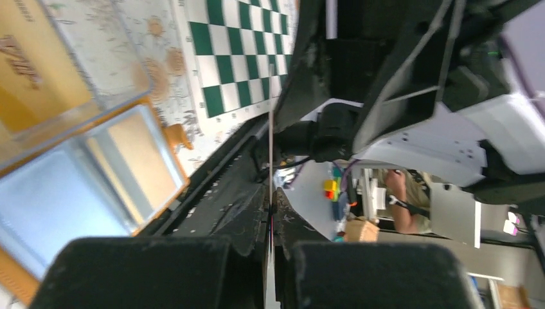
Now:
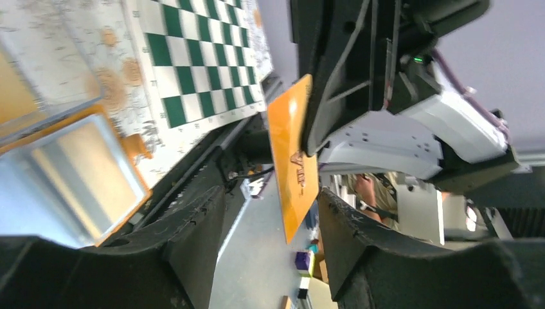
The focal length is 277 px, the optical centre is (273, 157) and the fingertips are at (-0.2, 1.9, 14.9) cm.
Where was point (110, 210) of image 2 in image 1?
[153, 197]
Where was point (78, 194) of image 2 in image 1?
[125, 182]
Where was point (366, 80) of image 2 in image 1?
[434, 85]
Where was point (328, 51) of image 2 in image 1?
[394, 51]
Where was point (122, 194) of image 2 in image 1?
[163, 182]
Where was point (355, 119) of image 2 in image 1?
[414, 124]
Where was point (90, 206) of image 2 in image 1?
[135, 193]
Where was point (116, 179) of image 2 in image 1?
[158, 168]
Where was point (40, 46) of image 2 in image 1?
[94, 37]
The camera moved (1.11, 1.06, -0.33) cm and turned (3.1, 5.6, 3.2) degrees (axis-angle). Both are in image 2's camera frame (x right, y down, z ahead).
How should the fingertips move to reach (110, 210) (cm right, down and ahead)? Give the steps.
Same point in image 1: (153, 197)
Lens distortion: small
With the camera's turn undone = (153, 197) rotated by (-3.1, -5.6, -3.2) degrees = (121, 223)
Disparity in y = 223 - 210 = 13 px
Pixels from centre = 223 - 157 = 66 px
Depth = (focal length * move down - pixels from centre * move ahead) / disparity = (277 * 1.06 - 66 * (-0.33)) / 13 = (293.62 - (-21.78)) / 13 = 315.4 / 13 = 24.3 cm
Right of the camera: about -14.5 cm
Down from the camera: about 4.7 cm
Offset = (right, down, depth) - fingertips = (-14.5, 4.7, 24.3) - (-0.2, 1.9, 14.9) = (-14.3, 2.8, 9.4) cm
Would closing now pinch that exact spot? no
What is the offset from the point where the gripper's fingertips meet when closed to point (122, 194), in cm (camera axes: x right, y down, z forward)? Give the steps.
Same point in image 1: (163, 182)
Lens distortion: small
With the camera's turn undone = (163, 182) rotated by (-3.1, -5.6, -3.2) degrees = (131, 206)
Disparity in y = 206 - 194 = 12 px
Pixels from centre = 206 - 157 = 49 px
Depth = (focal length * move down - pixels from centre * move ahead) / disparity = (277 * 1.06 - 49 * (-0.33)) / 12 = (293.62 - (-16.17)) / 12 = 309.79 / 12 = 25.8 cm
Right of the camera = (x - centre x) * depth / focal length = (122 - 273) * 25.8 / 277 = -14.1 cm
Down from the camera = (y - centre y) * depth / focal length = (194 - 157) * 25.8 / 277 = 3.4 cm
Offset = (right, down, depth) - fingertips = (-14.1, 3.4, 25.8) - (-0.2, 1.9, 14.9) = (-13.9, 1.5, 10.9) cm
Would closing now pinch that exact spot? no
